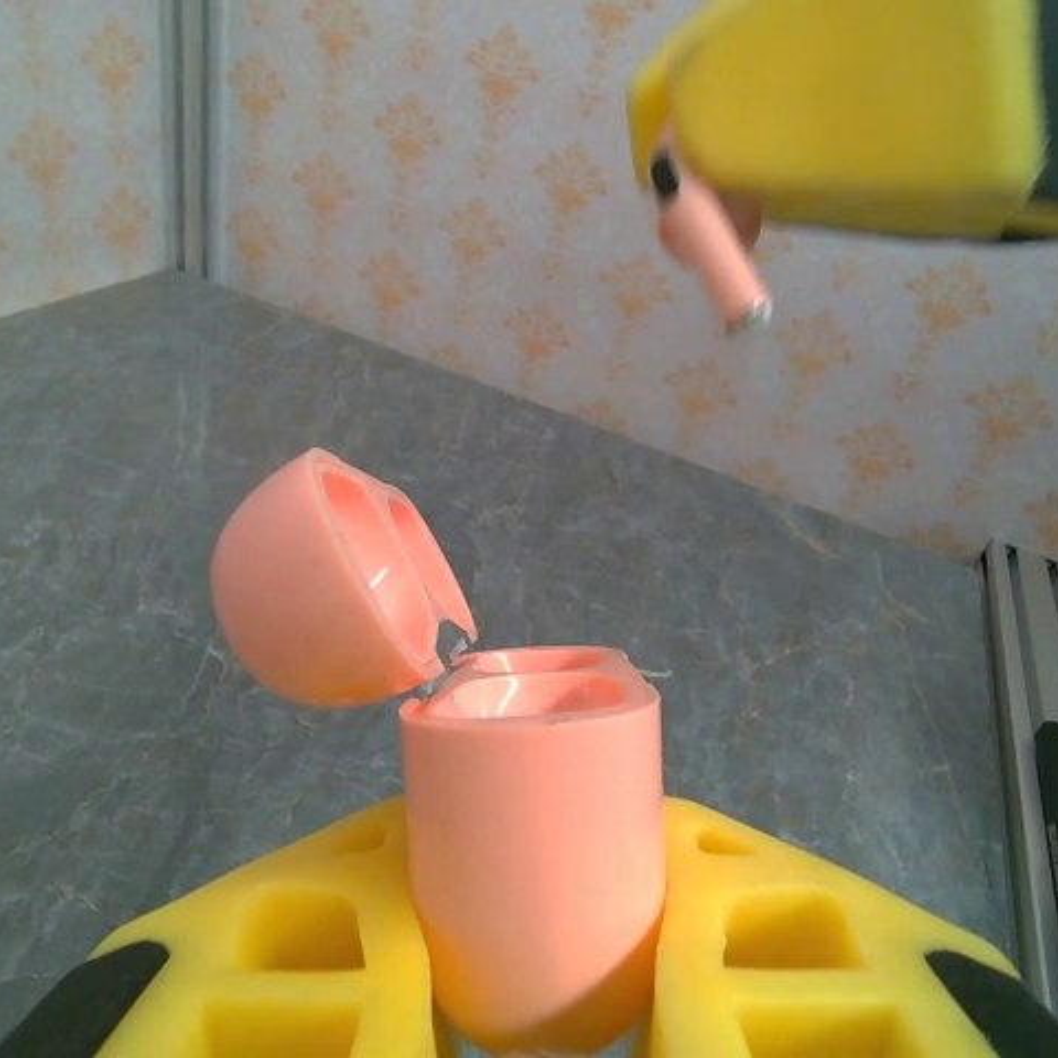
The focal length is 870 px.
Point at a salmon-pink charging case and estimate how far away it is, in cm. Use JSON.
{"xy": [530, 743], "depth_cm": 6.1}
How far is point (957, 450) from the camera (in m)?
0.632
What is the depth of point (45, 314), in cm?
63.6
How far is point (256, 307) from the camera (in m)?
0.723
